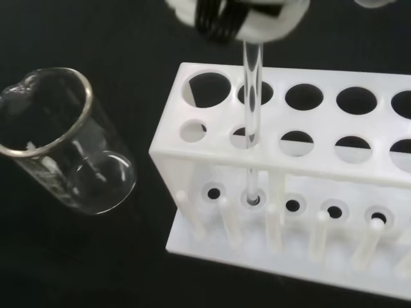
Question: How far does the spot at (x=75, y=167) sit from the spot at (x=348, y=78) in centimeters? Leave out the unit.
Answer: 17.6

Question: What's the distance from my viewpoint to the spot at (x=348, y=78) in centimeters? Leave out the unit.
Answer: 22.8

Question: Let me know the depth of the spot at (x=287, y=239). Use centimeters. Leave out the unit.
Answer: 26.7

